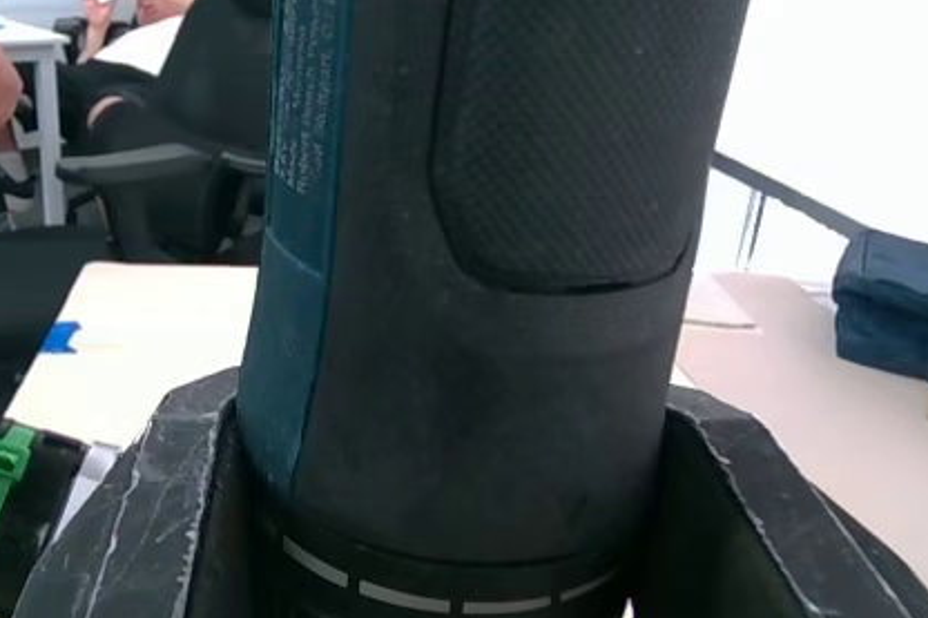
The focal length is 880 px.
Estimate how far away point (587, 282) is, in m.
0.062
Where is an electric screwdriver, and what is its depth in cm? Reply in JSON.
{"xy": [489, 159], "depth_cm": 5.9}
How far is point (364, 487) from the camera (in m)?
0.068
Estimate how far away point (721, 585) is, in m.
0.067
